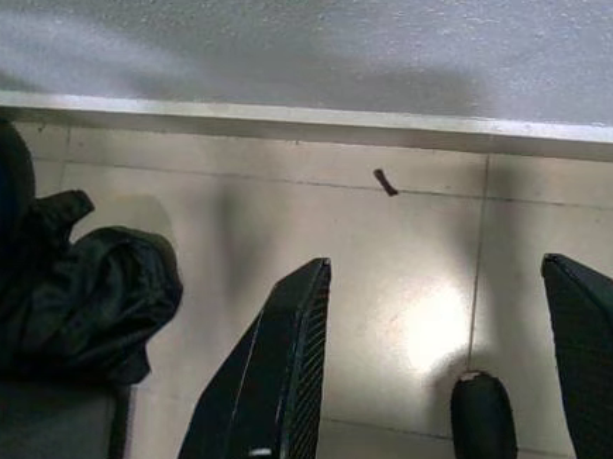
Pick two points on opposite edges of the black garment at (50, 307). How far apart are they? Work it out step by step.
Physical size ~ 23.5 cm
Endpoints: (44, 376), (61, 194)
Apparent size = sqrt((61 - 44)**2 + (376 - 194)**2) = 183 px
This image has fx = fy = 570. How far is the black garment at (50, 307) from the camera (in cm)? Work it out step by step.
Distance = focal length * physical size / apparent size = 570 * 23.5 / 183 = 73.2 cm
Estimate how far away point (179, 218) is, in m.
0.752
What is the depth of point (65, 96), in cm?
67.5
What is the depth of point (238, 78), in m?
0.532
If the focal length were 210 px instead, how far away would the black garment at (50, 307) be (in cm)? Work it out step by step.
Distance = focal length * physical size / apparent size = 210 * 23.5 / 183 = 27.0 cm
